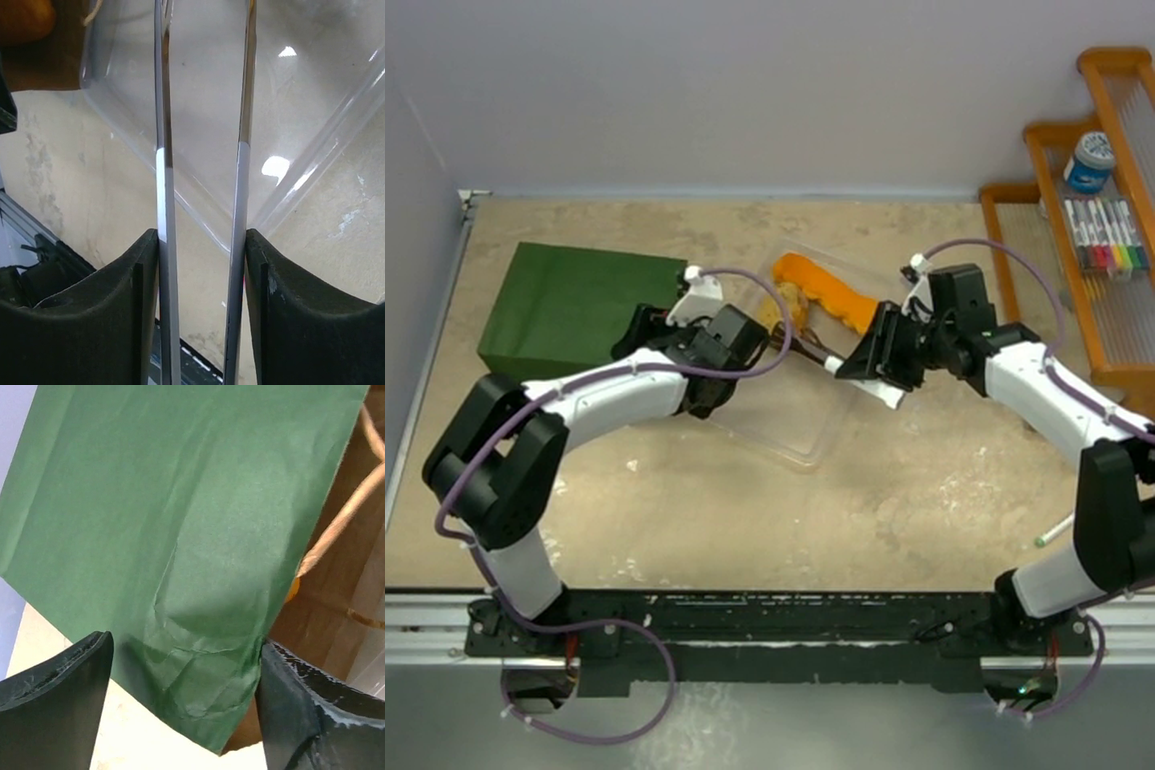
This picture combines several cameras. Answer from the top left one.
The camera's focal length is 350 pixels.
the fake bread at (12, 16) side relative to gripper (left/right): Left
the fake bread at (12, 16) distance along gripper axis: 9.6 in
